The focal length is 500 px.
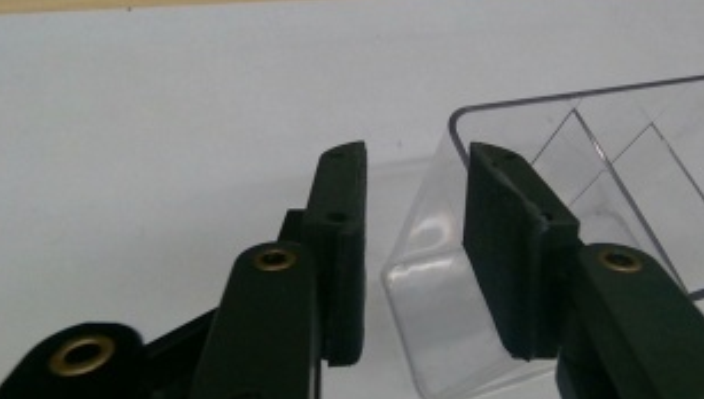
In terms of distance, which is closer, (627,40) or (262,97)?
(262,97)

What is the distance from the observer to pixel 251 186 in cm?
22.6

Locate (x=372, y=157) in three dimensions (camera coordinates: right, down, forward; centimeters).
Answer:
(1.0, -2.1, 24.2)

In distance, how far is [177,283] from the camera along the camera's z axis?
0.201 metres

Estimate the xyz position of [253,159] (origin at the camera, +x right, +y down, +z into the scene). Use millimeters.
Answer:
(-45, -19, 233)

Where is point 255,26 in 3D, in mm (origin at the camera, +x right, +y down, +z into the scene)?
(-53, -96, 276)

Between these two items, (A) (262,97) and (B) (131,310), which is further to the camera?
(A) (262,97)

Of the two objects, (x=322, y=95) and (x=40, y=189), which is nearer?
(x=40, y=189)

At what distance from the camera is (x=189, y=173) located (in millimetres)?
225

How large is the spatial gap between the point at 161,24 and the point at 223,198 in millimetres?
113

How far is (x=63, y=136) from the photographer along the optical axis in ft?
0.745

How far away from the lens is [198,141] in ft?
0.769

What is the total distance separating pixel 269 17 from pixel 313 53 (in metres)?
0.036

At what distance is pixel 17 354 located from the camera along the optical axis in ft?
0.598

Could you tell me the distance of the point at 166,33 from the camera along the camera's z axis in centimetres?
26.5

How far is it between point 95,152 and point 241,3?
4.70 inches

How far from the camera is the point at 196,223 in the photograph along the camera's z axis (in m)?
0.214

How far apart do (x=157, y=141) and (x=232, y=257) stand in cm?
6.8

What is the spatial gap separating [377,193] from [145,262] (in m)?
0.102

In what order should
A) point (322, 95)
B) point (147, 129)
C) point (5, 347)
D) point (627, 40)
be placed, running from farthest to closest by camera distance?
point (627, 40), point (322, 95), point (147, 129), point (5, 347)

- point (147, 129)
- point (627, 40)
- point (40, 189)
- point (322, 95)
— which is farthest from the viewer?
point (627, 40)

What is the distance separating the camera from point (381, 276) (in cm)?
21.2

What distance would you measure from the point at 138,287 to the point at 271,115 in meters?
0.099
